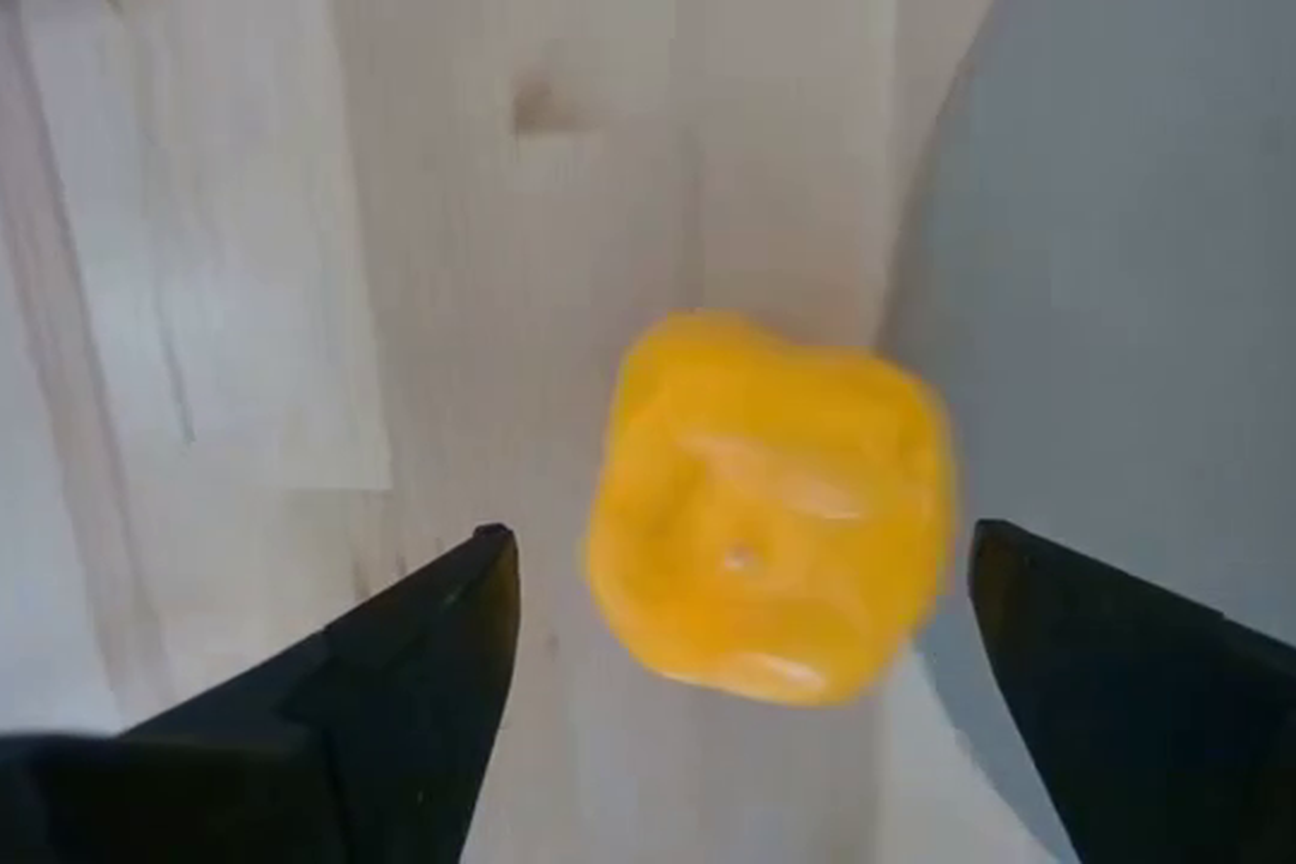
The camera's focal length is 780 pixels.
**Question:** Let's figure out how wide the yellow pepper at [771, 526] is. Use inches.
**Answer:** It measures about 2.5 inches.

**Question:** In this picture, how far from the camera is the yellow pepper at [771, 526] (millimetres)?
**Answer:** 135 millimetres.

